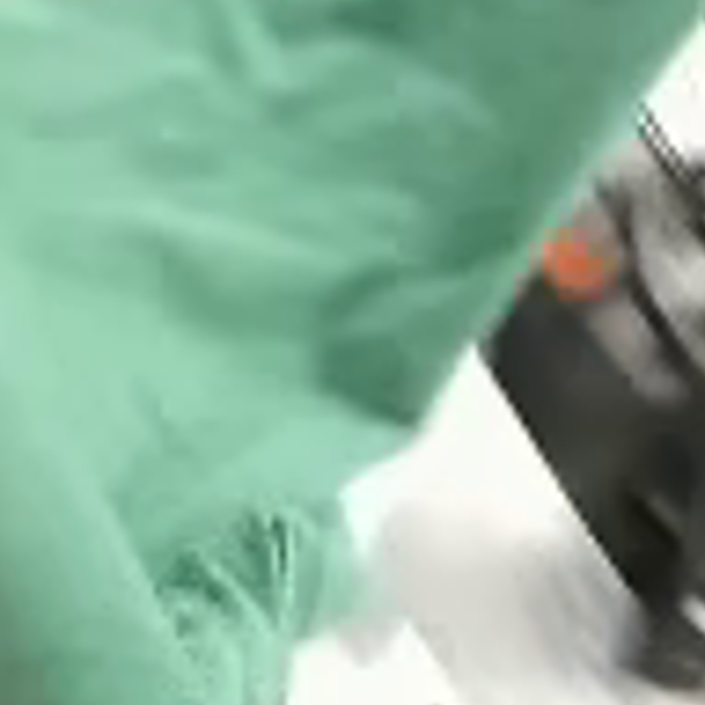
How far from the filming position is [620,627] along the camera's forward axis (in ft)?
4.448

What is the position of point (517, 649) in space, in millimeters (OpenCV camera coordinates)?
(112, 201, 1192)

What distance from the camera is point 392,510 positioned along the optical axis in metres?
1.132

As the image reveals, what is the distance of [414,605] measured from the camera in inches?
43.31

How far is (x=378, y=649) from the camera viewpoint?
1.034 metres

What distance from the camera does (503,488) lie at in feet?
4.254

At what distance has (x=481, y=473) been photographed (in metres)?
1.274

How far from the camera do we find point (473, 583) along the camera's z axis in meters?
1.180

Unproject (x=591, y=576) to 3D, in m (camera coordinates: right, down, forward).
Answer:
(0.183, 0.172, 1.361)

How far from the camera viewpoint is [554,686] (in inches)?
47.53

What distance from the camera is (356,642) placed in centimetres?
101.6
